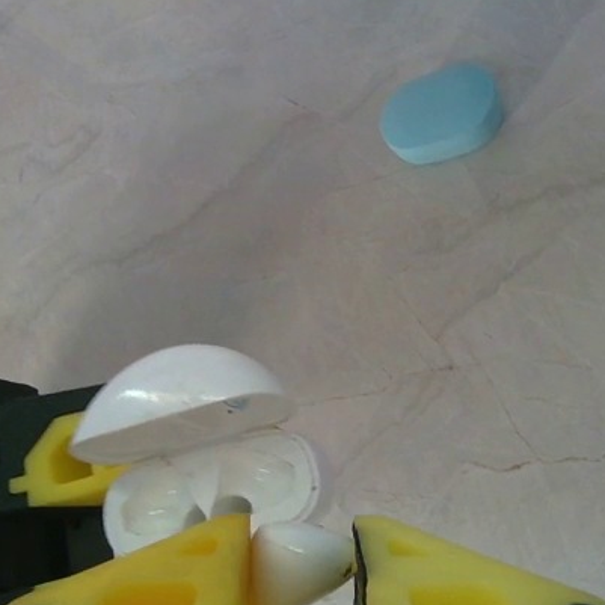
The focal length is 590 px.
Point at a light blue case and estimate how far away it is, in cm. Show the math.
Pixel: (445, 113)
Endpoints: (382, 135), (498, 96)
Apparent size = √((498 − 382)² + (135 − 96)²) = 122 px
True size ≈ 5.9 cm
Distance = focal length × true size ÷ apparent size = 590 × 5.9 ÷ 122 = 28.5 cm
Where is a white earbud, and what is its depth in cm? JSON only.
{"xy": [302, 562], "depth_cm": 9.0}
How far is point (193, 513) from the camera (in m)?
0.122
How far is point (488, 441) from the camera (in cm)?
27.1
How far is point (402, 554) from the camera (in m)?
0.076
